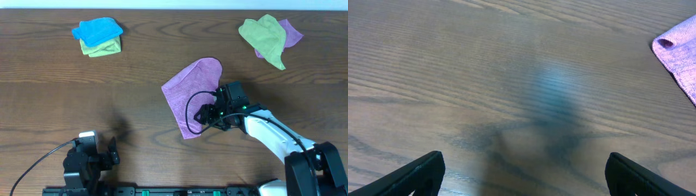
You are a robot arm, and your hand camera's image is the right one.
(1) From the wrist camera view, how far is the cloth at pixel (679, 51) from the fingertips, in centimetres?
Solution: It measures 33.5 centimeters.
